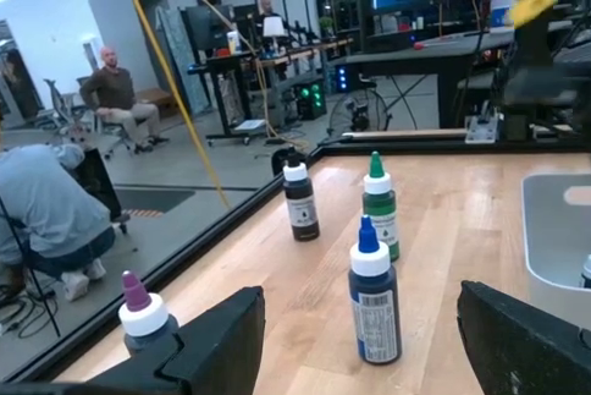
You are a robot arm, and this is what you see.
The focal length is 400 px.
Approaching the purple-tipped bottle at column 149, row 323 to sweep it apart from the blue bottle at column 371, row 274: come at it from the right or left, in camera terms?
Right.

If I stand where the camera is, which way do I move my hand to go from the purple-tipped bottle at column 149, row 323 to the blue bottle at column 371, row 274, left or right?
Right.

